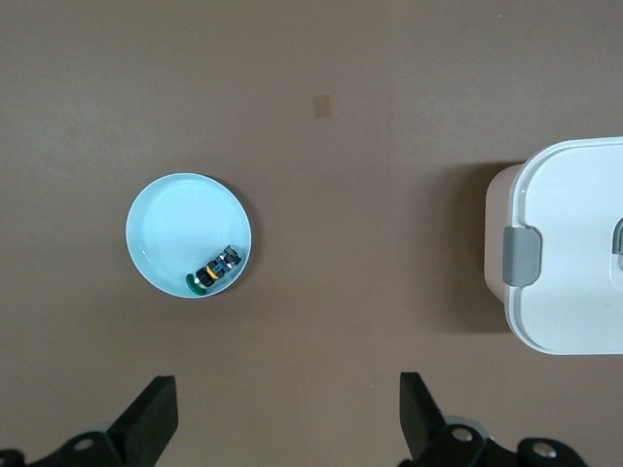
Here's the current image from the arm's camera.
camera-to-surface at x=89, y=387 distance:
61.1 centimeters
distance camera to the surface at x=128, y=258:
57.4 centimeters
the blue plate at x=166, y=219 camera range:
56.0 centimeters
